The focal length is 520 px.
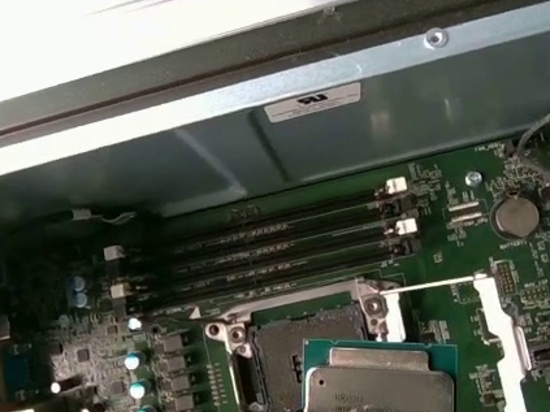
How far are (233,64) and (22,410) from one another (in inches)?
8.44

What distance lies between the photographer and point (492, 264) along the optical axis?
25.2 cm

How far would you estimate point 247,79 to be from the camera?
0.408ft

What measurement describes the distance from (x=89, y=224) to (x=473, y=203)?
0.193 m

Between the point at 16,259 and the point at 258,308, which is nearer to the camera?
the point at 258,308

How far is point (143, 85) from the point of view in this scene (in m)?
0.128

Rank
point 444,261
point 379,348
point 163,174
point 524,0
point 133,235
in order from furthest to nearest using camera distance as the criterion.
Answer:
point 133,235
point 444,261
point 163,174
point 379,348
point 524,0

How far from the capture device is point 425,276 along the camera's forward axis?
0.256 metres

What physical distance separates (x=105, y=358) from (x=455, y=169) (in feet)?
0.683

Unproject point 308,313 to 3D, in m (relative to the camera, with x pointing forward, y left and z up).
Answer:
(0.260, -0.017, -0.055)

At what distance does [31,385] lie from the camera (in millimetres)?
270

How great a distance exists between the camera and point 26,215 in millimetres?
226

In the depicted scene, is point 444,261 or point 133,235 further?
point 133,235

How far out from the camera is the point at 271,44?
12.5cm

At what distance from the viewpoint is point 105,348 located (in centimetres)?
27.3

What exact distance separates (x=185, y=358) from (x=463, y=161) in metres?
0.173

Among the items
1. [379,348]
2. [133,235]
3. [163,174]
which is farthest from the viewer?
[133,235]

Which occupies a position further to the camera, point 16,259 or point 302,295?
point 16,259

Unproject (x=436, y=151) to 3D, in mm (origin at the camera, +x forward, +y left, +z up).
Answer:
(259, -80, 27)

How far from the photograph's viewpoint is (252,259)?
0.880ft

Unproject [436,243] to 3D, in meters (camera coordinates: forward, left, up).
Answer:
(0.257, -0.081, -0.019)

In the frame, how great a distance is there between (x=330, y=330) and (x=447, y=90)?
0.134 meters

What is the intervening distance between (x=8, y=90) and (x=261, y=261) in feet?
0.666
